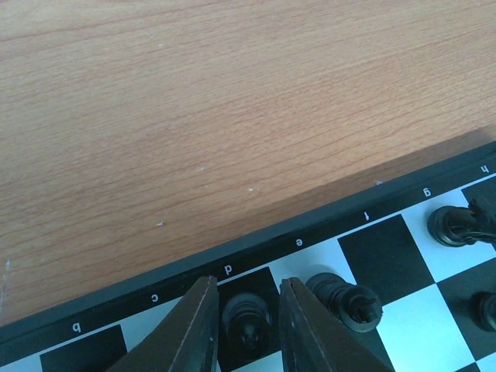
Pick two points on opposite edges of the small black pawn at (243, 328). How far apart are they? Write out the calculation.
Real size ~ 1.9 cm
Edge pixels: (226, 334), (271, 319)
Size in the image = sqrt((271 - 226)**2 + (334 - 319)**2) = 47 px
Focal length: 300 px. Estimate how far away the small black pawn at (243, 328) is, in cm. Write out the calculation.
Distance from the camera = focal length * real size / size in the image = 300 * 1.9 / 47 = 12.1 cm
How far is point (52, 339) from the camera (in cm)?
11.6
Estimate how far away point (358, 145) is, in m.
0.16
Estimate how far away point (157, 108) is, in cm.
16.2
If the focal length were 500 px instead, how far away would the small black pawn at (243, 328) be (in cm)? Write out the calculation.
Distance from the camera = focal length * real size / size in the image = 500 * 1.9 / 47 = 20.2 cm
